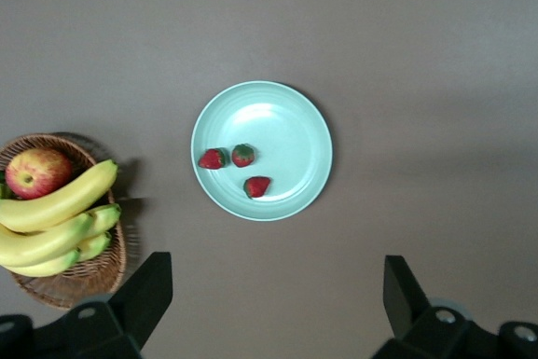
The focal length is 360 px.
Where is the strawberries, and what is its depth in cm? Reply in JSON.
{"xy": [212, 159], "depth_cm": 50.4}
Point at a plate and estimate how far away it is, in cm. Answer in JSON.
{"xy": [280, 121], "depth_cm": 51.7}
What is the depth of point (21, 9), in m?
0.529
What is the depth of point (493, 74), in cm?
48.3
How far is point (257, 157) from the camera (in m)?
0.528
